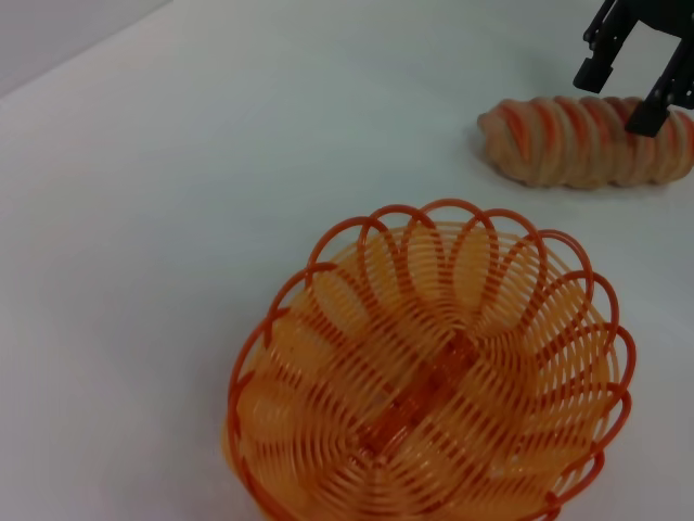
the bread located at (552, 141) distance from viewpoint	14.7 in
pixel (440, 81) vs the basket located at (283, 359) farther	pixel (440, 81)
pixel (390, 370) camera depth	11.0 in
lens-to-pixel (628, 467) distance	11.0 in
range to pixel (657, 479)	11.0 in
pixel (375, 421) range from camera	10.4 in
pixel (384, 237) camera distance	11.5 in
